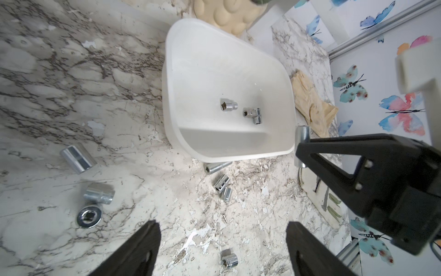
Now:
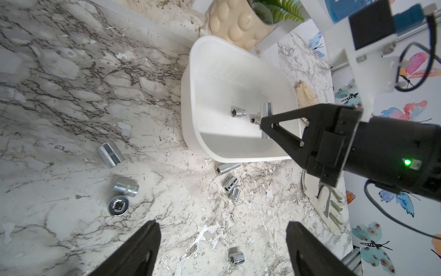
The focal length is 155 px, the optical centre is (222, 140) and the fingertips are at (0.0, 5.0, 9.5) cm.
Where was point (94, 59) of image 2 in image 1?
[54, 49]
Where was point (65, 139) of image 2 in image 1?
[22, 143]
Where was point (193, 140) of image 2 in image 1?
[175, 139]
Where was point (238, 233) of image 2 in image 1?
[231, 234]
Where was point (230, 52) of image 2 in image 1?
[217, 38]
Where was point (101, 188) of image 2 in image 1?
[69, 196]
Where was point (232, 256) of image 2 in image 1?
[225, 259]
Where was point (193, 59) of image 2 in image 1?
[171, 46]
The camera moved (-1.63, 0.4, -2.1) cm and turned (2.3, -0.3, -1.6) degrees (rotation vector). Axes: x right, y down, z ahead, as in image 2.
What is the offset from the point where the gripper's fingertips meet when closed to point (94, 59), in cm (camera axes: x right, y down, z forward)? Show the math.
Same point in image 1: (54, 49)
Lens distortion: small
With the camera's turn undone = (54, 49) rotated by (-2.3, 0.3, 1.6) degrees = (62, 53)
Disparity in x = 62 − 94 = -32 px
Pixels from centre = 62 − 222 = -160 px
Depth = (focal length × move right − pixels from centre × move ahead) ÷ disparity = (155 × (-1.63) − (-160) × (-2.1)) ÷ (-32) = (-252.65 − 336) ÷ (-32) = -588.65 ÷ (-32) = 18.4 cm
Right of the camera ≈ -15.3 cm
Down from the camera ≈ -9.1 cm
From the fingertips = (right, down, depth) − fingertips = (-15.3, -9.1, 18.4) − (0.0, 5.0, 9.5) = (-15.3, -14.1, 8.9) cm
Is that point where the fingertips would close? no
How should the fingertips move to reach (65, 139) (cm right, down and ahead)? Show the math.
Same point in image 1: (22, 143)
Lens distortion: small
With the camera's turn undone = (22, 143) rotated by (-2.3, 0.3, 1.6) degrees = (24, 144)
Disparity in x = 24 − 65 = -41 px
Pixels from centre = 24 − 222 = -198 px
Depth = (focal length × move right − pixels from centre × move ahead) ÷ disparity = (155 × (-1.63) − (-198) × (-2.1)) ÷ (-41) = (-252.65 − 415.8) ÷ (-41) = -668.45 ÷ (-41) = 16.3 cm
Right of the camera = (x − centre x) × depth ÷ focal length = (65 − 222) × 16.3 ÷ 155 = -16.5 cm
Down from the camera = (y − centre y) × depth ÷ focal length = (139 − 140) × 16.3 ÷ 155 = -0.1 cm
From the fingertips = (right, down, depth) − fingertips = (-16.5, -0.1, 16.3) − (0.0, 5.0, 9.5) = (-16.5, -5.1, 6.8) cm
Is that point where the fingertips would close? no
